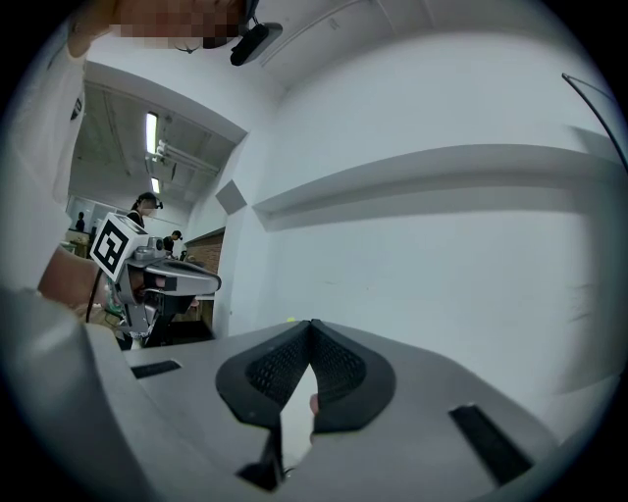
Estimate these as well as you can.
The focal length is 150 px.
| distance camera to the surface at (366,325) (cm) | 51.9 |
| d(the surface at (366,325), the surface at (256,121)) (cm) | 164.2 |
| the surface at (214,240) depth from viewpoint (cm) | 184.1 |
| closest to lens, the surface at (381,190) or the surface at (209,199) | surface at (381,190) |
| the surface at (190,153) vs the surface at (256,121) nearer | surface at (256,121) |
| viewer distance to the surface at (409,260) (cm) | 47.4 |
